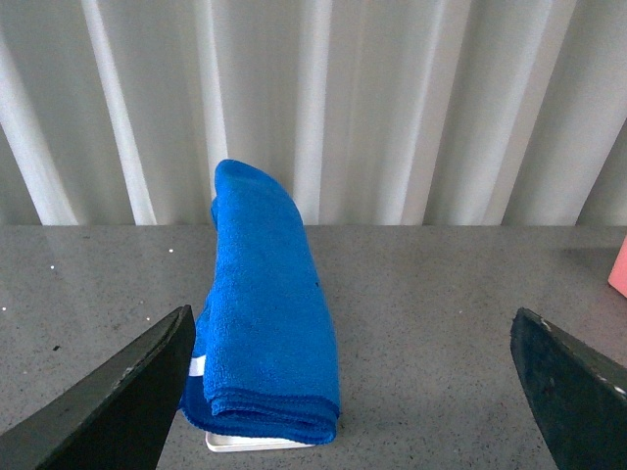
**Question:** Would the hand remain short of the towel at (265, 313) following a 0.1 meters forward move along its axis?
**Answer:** yes

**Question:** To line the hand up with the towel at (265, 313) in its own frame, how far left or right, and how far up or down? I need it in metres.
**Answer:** left: 0.047 meters and down: 0.143 meters

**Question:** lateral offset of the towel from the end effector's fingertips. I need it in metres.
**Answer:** left: 0.047 meters

